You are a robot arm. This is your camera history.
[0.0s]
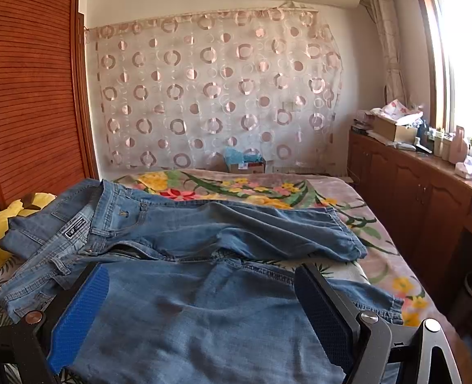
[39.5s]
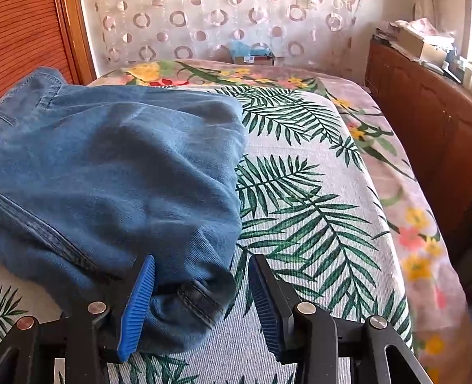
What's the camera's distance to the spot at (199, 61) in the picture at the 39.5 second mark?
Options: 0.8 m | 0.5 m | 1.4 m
1.4 m
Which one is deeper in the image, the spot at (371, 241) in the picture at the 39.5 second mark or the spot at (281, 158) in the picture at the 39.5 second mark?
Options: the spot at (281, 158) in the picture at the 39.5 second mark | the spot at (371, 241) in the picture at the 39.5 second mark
the spot at (281, 158) in the picture at the 39.5 second mark
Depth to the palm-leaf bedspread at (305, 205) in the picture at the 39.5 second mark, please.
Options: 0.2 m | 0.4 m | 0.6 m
0.2 m
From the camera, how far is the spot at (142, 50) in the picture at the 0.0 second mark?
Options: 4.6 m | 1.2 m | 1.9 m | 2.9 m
1.9 m
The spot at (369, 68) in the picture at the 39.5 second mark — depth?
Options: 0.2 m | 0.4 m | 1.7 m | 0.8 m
1.7 m
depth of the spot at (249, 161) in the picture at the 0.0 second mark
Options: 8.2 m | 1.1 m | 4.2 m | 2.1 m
2.1 m
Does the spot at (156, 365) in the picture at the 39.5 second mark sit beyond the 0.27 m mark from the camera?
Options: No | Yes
No
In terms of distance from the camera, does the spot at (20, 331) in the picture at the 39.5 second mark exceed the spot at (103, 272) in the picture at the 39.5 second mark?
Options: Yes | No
No
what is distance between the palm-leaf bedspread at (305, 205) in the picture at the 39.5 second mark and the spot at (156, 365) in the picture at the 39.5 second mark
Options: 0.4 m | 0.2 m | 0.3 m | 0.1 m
0.2 m
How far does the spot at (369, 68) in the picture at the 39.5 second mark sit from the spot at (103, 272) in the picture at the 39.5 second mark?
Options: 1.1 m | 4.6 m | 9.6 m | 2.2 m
2.2 m
